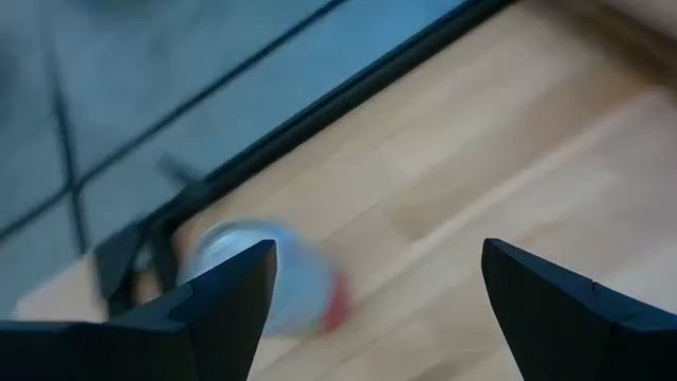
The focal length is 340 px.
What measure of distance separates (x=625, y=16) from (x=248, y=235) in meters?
0.346

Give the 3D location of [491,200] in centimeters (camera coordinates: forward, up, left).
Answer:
(27.5, -0.5, -12.1)

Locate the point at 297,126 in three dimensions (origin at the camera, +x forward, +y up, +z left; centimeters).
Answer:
(34.0, 6.7, 4.3)

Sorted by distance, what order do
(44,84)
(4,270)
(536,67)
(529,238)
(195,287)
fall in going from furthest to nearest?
(44,84), (4,270), (536,67), (529,238), (195,287)

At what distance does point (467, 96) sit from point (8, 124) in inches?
105.51

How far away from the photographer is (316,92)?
1.380m

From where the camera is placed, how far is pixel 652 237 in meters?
0.235

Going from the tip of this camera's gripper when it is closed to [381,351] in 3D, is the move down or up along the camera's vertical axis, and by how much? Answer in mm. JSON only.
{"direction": "down", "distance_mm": 98}

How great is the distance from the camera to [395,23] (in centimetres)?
138.4

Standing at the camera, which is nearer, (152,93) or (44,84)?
(152,93)

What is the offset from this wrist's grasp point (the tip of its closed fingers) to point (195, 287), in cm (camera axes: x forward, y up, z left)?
(-3.7, -0.1, 4.1)

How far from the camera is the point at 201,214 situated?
1.144ft

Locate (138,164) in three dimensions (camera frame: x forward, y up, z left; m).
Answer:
(1.511, 0.133, 0.903)

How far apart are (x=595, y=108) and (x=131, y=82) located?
2065mm

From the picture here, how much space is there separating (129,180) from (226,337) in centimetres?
167.8

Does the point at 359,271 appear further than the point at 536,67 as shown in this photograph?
No

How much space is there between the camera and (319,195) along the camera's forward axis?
321mm

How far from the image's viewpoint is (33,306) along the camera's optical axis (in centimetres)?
36.4

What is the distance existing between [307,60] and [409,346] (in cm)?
141.2

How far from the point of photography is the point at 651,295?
0.222 m

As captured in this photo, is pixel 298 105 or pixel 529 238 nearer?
pixel 529 238

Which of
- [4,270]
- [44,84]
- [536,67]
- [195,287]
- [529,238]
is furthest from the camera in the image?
[44,84]

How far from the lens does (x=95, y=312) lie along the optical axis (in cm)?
33.4

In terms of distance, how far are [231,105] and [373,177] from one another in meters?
1.345

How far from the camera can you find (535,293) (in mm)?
78

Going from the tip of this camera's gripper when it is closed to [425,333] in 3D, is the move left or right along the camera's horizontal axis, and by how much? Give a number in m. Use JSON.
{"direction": "right", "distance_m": 0.052}

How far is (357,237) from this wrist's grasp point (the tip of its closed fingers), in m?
0.186
